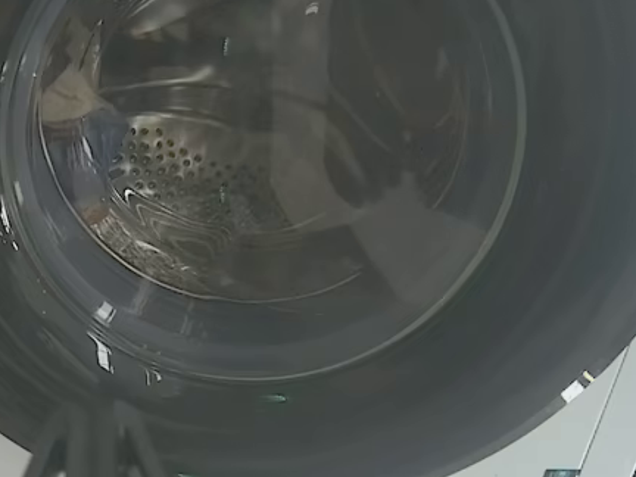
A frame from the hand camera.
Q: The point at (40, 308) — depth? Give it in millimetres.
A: 468
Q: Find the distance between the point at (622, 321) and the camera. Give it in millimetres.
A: 448
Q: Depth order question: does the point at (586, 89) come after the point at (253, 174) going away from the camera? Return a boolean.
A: false
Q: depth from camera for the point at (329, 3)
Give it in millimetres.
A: 439
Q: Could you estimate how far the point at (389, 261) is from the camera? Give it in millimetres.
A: 480
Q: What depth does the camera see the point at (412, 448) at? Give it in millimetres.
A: 492
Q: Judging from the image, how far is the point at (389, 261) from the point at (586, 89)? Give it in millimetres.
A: 139
